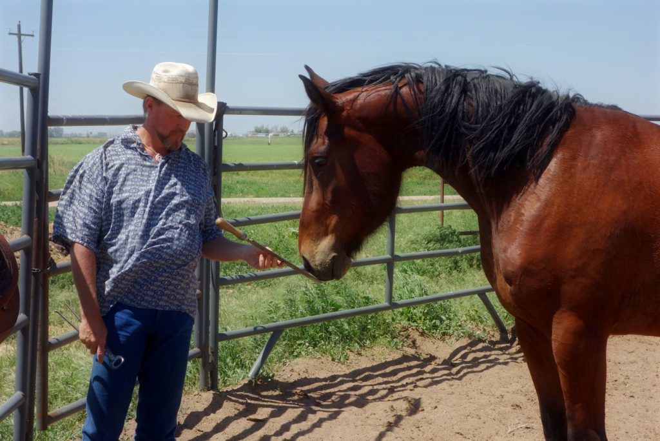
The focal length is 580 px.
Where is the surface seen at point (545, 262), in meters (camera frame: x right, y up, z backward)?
(0.76, -0.15, -2.04)

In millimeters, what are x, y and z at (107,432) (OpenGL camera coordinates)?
(-793, -755, -2066)

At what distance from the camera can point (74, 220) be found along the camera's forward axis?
2002mm

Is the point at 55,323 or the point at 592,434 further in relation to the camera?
the point at 55,323

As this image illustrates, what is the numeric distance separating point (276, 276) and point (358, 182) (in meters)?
1.61

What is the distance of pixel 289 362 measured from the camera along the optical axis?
413cm

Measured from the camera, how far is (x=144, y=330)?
82.0 inches

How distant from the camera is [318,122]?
2363mm

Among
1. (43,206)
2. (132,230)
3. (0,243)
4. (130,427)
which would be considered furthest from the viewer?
(130,427)

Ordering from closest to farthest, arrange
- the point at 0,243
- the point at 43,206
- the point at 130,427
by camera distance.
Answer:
the point at 0,243 → the point at 43,206 → the point at 130,427

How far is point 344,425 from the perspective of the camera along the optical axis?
333cm

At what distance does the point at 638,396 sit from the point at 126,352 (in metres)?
3.31

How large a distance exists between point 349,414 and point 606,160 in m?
2.15

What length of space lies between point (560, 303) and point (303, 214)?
3.41 ft

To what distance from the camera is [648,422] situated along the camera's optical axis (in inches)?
134

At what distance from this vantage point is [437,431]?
3.26 m

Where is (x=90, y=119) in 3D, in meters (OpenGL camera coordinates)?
(-1.13, 0.48, -2.73)

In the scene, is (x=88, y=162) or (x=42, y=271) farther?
(x=42, y=271)

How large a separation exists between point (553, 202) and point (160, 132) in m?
1.45

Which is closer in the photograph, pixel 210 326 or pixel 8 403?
pixel 8 403

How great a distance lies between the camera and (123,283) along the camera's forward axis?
80.7 inches

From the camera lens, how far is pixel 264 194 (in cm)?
1609

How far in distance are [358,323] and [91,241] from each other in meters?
2.83
